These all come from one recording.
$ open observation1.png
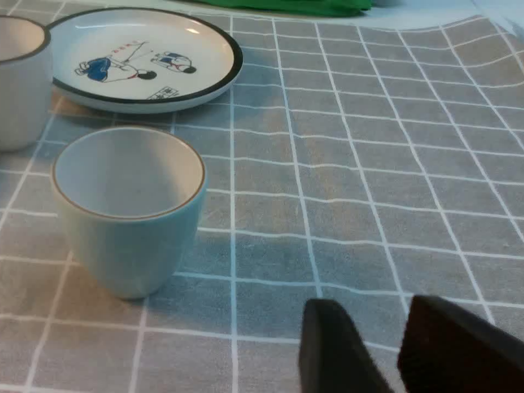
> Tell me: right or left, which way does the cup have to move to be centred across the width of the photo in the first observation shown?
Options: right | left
right
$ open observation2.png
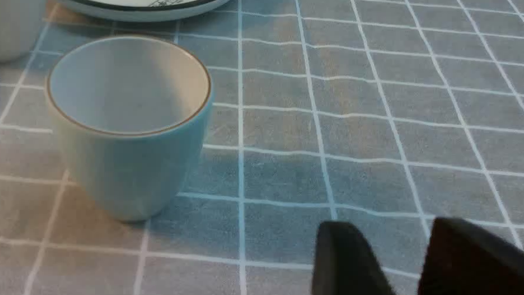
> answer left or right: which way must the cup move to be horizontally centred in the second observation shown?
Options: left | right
right
